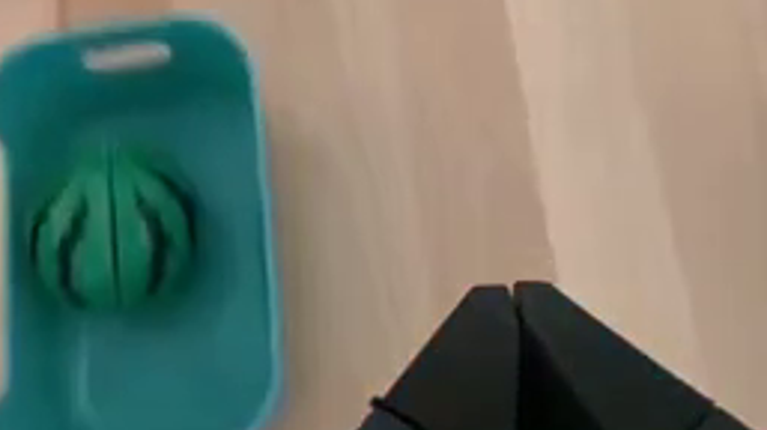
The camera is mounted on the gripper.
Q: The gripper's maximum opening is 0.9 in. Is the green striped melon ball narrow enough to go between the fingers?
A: no
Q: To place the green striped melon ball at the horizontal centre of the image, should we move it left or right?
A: right
